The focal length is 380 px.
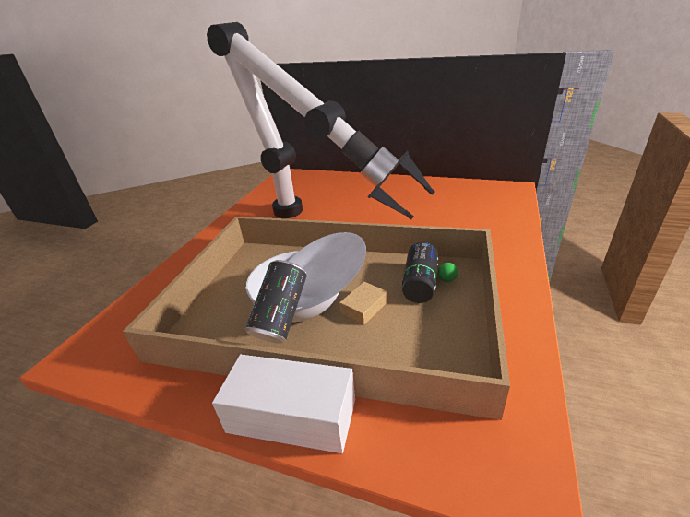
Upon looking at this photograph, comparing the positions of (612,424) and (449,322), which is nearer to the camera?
(449,322)

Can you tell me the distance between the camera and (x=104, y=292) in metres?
2.303

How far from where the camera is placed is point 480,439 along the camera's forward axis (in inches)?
20.06

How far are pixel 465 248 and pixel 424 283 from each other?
19.0 centimetres

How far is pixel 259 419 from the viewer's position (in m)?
0.506

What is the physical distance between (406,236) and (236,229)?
41.5 cm

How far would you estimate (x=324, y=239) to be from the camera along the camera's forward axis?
782 mm

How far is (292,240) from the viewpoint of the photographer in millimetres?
937

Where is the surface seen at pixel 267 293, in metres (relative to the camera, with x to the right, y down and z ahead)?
(-0.120, 0.054, 0.592)

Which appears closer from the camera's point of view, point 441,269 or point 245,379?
point 245,379

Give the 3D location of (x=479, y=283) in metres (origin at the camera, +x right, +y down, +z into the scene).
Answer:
(0.274, 0.050, 0.770)

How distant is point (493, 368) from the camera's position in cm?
56.8

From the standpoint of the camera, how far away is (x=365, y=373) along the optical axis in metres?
0.543

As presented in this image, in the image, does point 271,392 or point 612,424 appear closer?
point 271,392

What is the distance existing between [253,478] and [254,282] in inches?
36.78

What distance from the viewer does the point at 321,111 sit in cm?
80.0

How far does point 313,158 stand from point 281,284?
0.848 meters
